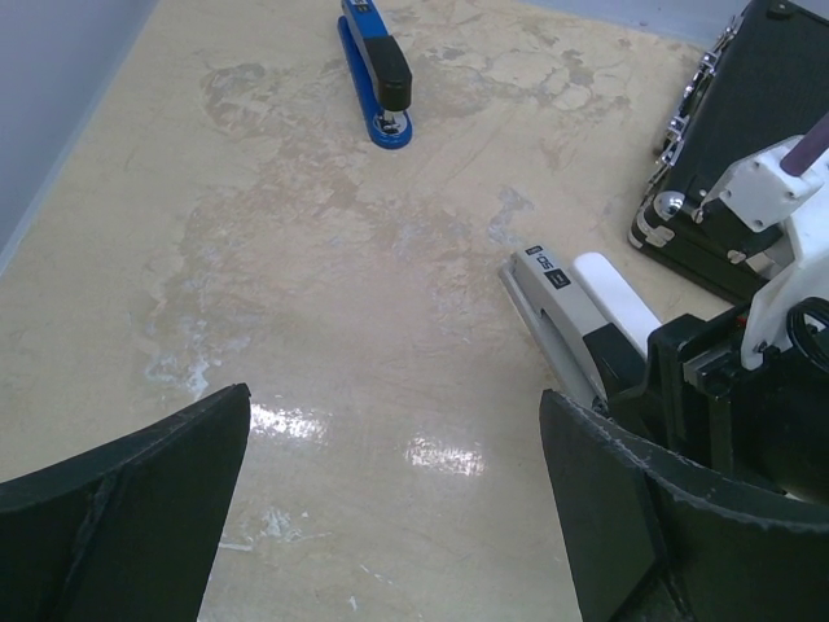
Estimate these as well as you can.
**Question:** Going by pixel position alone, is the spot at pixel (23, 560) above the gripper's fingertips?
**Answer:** no

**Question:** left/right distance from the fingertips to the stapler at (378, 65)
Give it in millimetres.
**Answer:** left by 23 millimetres

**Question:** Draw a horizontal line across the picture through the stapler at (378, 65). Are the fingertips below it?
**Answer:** yes

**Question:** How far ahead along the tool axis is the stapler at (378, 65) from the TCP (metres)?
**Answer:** 0.319 metres

